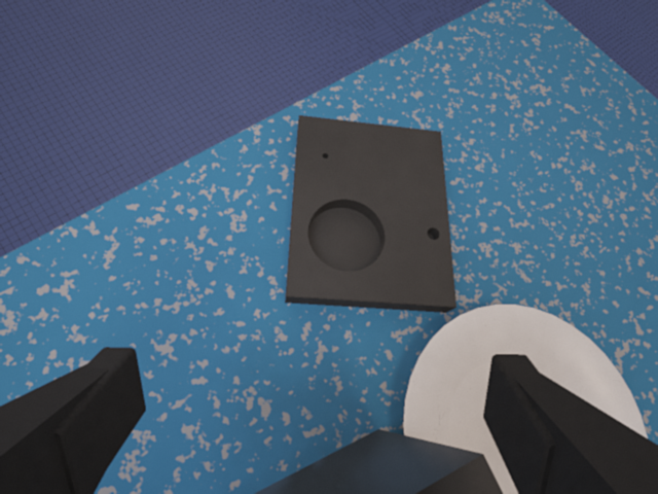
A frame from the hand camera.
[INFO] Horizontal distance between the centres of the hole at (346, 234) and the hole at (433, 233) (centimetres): 6 cm
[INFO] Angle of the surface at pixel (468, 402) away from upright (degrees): 90°
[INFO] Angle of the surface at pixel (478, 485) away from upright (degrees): 90°
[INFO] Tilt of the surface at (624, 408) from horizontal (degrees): 27°
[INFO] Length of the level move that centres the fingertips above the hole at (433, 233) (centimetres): 13 cm
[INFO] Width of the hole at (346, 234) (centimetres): 5 cm
